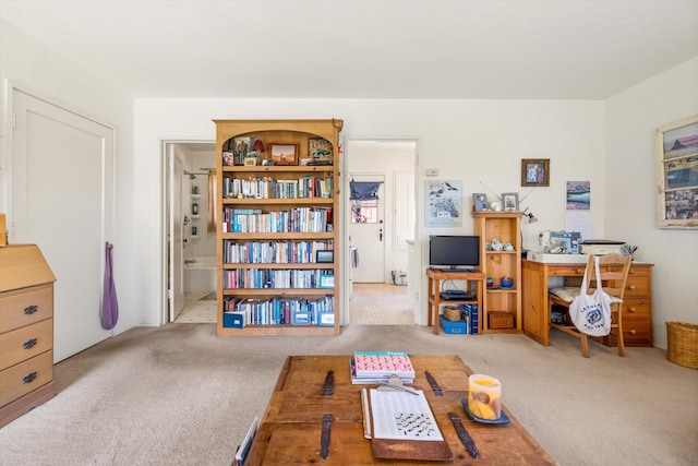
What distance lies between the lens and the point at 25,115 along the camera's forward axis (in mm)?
2404

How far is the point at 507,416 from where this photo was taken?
1.07m

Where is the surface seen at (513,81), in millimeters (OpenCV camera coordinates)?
(1635, -1510, 3199)

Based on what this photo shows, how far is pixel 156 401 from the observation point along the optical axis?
2.06m

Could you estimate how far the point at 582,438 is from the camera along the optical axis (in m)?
1.72

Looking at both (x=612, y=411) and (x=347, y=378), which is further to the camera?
(x=612, y=411)

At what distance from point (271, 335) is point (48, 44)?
122 inches

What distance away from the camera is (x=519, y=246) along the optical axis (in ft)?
11.2

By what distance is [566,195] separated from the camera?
3.69m

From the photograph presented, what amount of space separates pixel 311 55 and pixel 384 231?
400cm

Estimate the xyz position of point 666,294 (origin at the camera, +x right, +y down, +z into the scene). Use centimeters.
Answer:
(297, 57, 300)

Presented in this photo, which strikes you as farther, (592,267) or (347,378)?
(592,267)

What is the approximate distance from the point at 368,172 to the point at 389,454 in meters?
5.66

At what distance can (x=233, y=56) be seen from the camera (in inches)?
107

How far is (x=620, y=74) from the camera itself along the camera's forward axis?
307 centimetres

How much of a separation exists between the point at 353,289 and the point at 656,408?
4.21 meters

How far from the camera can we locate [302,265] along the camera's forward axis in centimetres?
333

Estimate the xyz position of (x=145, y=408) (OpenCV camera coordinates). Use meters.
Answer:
(-1.25, 1.08, 1.97)

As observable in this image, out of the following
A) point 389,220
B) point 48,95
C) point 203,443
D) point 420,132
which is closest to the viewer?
point 203,443

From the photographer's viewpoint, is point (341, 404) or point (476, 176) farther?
point (476, 176)

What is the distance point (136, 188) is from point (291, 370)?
3251 millimetres

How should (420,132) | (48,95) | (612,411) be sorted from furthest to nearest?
(420,132)
(48,95)
(612,411)

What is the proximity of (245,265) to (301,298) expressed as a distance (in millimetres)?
731
